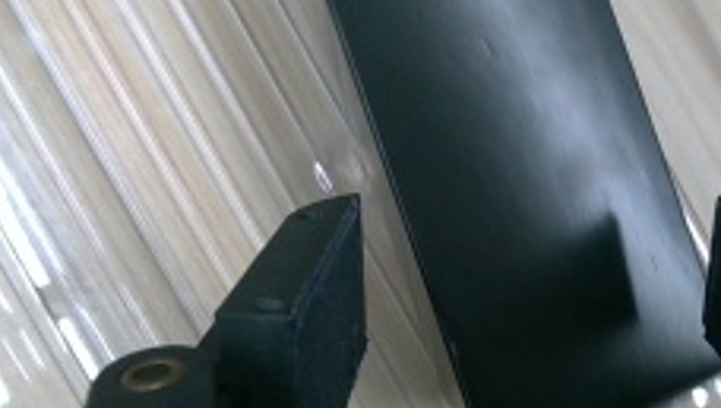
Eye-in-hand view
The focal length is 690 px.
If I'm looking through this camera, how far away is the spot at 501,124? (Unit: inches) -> 5.1 inches
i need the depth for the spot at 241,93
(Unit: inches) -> 6.8 inches
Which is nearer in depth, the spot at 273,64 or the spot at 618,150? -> the spot at 618,150
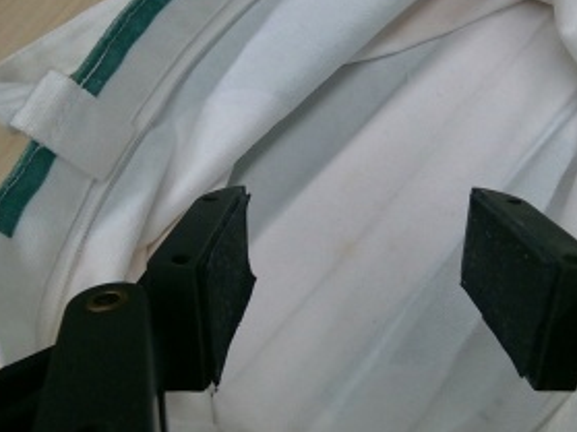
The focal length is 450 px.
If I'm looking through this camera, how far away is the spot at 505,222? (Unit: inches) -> 3.5 inches
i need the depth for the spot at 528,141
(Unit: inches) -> 7.2 inches
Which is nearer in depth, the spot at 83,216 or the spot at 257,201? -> the spot at 83,216
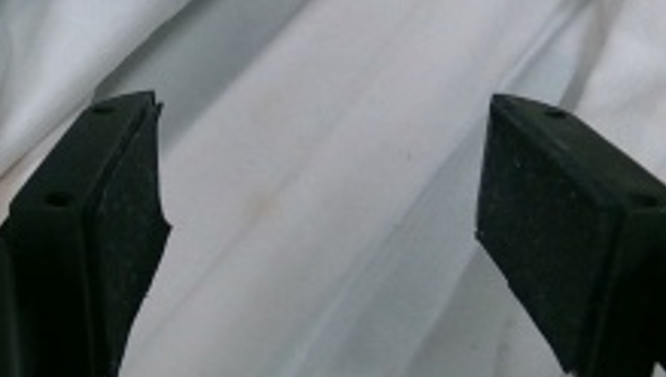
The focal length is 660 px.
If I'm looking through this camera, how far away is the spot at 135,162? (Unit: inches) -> 3.7 inches
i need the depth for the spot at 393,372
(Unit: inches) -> 6.8 inches
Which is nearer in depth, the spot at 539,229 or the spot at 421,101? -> the spot at 539,229
